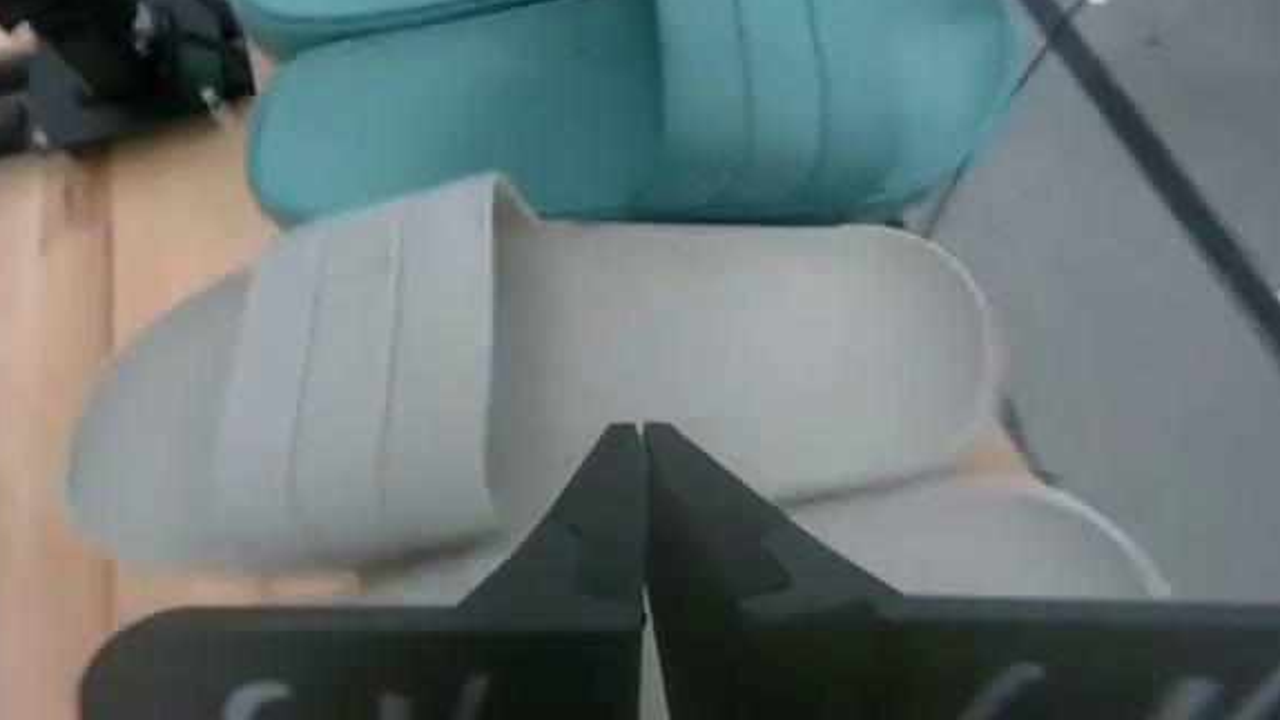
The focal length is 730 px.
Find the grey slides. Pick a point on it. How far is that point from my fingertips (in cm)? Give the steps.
Where the fingertips would meet: at (647, 445), depth ≈ 10.9 cm
Grey slides: at (536, 384), depth ≈ 19.5 cm
Forward = object depth - fingertip depth = 19.5 - 10.9 = 8.6 cm
Right of the fingertips ≈ -2.2 cm
Down from the fingertips ≈ -0.2 cm
Distance = √(forward² + right² + down²) = √(8.6² + (-2.2)² + (-0.2)²) = 8.9 cm
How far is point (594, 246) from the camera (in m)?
0.217
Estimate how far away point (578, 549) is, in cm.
6.7
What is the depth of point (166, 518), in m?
0.193
